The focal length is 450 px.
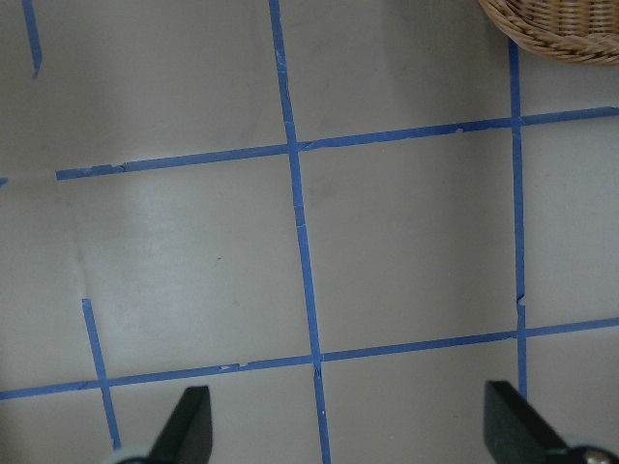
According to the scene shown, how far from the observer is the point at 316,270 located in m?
0.49

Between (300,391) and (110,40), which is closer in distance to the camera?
(110,40)

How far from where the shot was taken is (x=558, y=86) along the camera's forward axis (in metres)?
0.46

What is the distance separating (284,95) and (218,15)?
9.9 cm

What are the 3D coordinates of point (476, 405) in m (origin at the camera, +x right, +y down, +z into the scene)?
(0.194, 0.205, 0.529)

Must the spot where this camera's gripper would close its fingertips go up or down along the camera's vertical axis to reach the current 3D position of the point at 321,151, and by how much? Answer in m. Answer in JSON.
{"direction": "up", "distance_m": 0.142}

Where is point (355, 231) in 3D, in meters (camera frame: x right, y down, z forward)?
(0.048, -0.001, 0.487)

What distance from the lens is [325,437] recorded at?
533 millimetres

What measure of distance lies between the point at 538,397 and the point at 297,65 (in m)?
0.47

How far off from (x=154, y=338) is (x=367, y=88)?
357 mm

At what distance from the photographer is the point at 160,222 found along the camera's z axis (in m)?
0.48

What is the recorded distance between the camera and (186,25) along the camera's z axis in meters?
0.44

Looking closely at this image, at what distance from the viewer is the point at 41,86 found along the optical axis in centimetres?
45.2

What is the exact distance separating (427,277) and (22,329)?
0.45 metres

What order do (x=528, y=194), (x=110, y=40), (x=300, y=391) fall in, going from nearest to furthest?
(x=110, y=40)
(x=528, y=194)
(x=300, y=391)

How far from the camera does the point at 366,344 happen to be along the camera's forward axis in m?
0.51

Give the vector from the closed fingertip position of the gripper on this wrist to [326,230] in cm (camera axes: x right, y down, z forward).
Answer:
(0.4, -5.9, 32.6)

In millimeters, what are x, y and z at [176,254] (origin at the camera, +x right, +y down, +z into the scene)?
(-146, 25, 487)

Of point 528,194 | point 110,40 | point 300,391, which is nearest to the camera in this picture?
point 110,40

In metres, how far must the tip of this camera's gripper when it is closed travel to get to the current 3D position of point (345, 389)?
0.38

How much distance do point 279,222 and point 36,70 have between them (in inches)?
11.32

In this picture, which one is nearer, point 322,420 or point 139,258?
point 139,258

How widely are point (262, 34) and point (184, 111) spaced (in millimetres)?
111

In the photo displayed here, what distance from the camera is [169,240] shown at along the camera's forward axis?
0.48m

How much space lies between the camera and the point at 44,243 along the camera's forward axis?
0.48 meters

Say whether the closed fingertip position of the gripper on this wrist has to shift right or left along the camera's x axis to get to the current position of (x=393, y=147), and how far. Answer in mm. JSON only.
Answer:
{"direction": "right", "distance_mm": 74}
